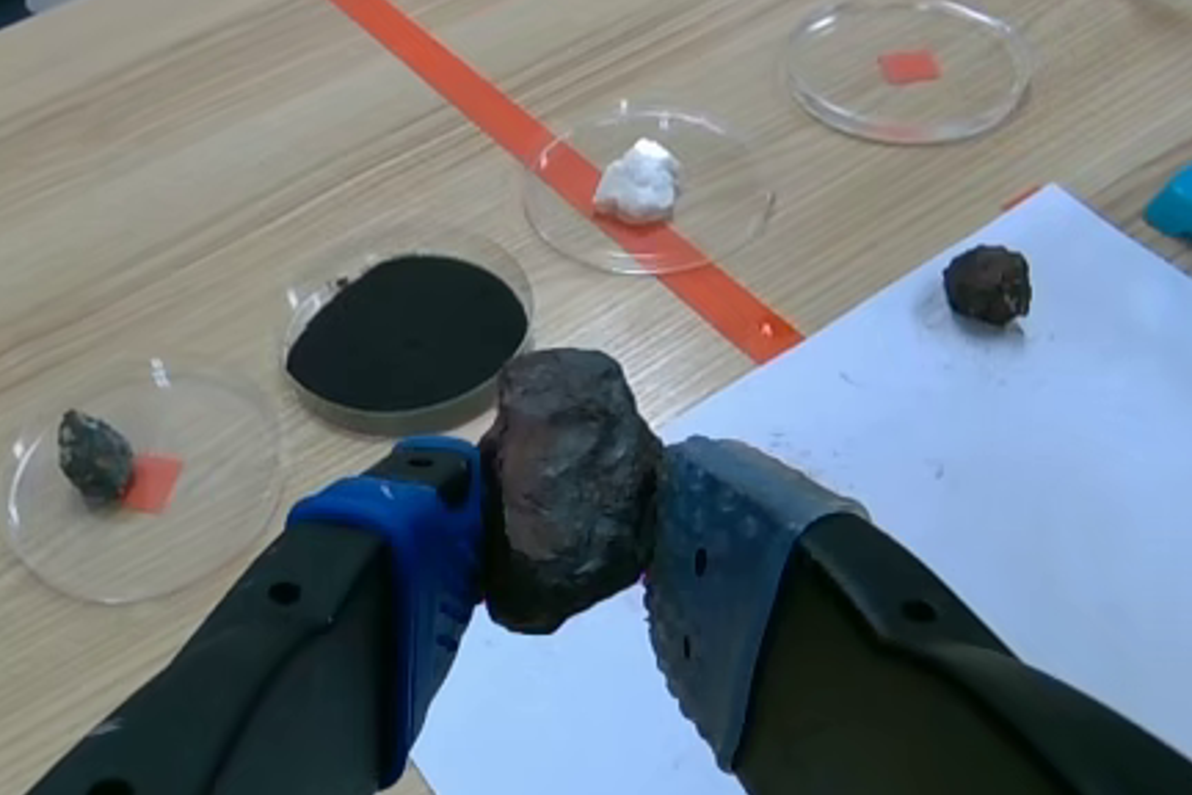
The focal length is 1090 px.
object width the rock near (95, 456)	0.028 meters
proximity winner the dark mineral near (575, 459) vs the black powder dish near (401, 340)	the dark mineral
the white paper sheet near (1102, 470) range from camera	0.313 meters
